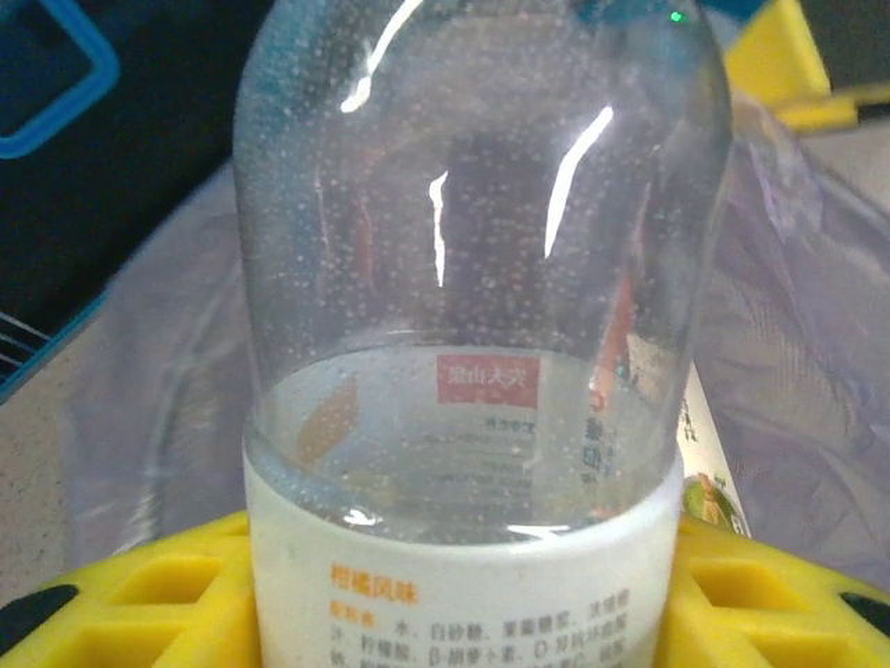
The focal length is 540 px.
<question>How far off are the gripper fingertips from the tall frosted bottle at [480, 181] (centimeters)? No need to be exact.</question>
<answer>6 cm away.</answer>
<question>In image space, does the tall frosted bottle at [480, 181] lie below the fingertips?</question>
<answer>No.</answer>
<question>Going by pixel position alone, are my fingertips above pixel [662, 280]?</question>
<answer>No.</answer>
